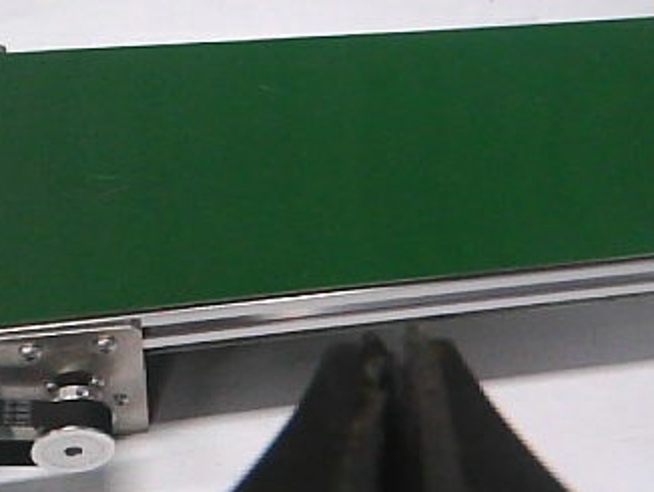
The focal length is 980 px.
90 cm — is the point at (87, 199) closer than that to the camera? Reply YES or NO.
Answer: YES
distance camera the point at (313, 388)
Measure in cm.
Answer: 10.4 cm
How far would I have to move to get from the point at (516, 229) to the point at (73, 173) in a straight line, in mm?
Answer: 175 mm
